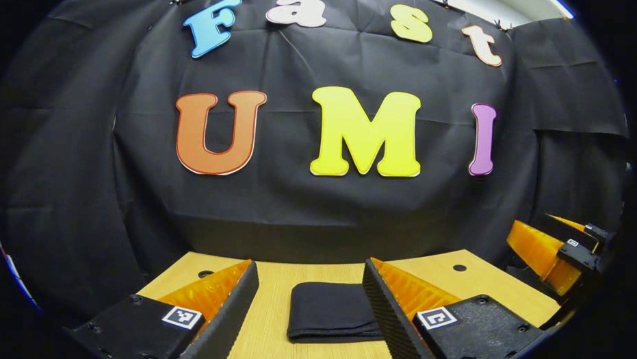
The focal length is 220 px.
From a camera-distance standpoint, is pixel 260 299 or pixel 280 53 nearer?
pixel 260 299

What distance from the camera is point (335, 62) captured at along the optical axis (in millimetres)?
582

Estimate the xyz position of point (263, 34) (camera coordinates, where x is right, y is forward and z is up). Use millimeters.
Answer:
(-190, 572, 562)

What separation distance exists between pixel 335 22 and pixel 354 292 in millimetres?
970

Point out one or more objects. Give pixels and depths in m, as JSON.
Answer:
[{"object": "jeans", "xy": [328, 320], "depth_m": 0.383}, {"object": "black cloth wall", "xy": [318, 212], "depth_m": 0.620}]

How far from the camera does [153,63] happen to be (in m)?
0.528

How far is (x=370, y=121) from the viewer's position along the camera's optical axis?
0.597 meters

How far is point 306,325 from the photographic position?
0.365 m

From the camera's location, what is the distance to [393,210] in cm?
63.6

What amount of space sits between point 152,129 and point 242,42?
45.5 cm

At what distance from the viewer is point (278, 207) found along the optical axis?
0.612 metres

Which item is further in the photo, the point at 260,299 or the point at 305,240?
the point at 305,240

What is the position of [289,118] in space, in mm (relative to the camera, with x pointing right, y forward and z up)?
(-83, 589, 195)

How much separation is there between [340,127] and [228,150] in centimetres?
33.0

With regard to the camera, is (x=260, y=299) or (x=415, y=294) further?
(x=260, y=299)

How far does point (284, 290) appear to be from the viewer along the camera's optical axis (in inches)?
20.46

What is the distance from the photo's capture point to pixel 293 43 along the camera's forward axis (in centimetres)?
56.7

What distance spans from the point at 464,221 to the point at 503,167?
0.316 metres
